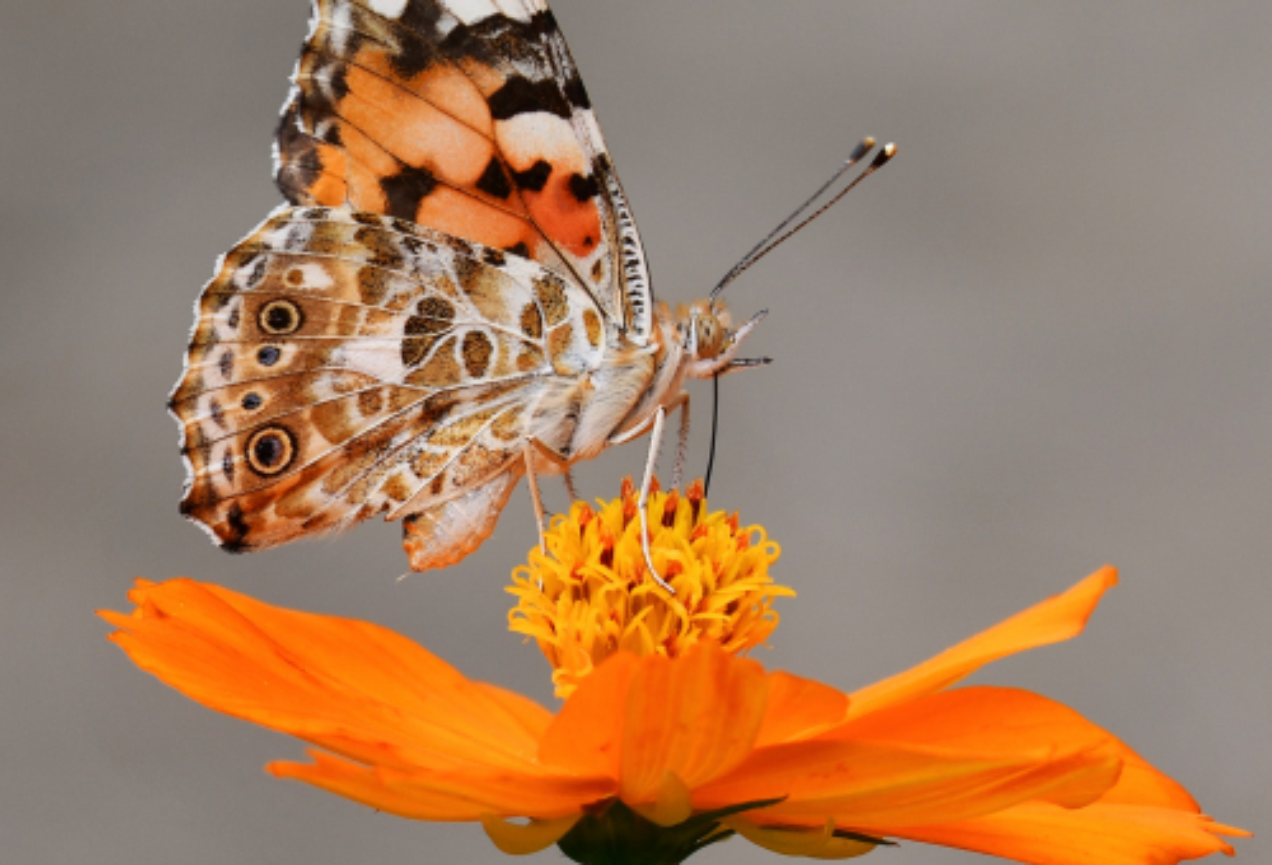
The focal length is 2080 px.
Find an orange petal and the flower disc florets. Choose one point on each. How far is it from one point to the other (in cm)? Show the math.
Orange petal: at (321, 678), depth: about 10.9 cm
Flower disc florets: at (624, 591), depth: about 11.3 cm
Difference across the image: about 1.6 cm
Depth difference = 11.3 - 10.9 = 0.4 cm
Total distance = sqrt(difference across the image^2 + depth difference^2) = sqrt(1.6^2 + 0.4^2) = 1.6 cm
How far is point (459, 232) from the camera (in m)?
0.132
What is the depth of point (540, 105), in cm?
12.9
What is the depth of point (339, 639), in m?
0.113
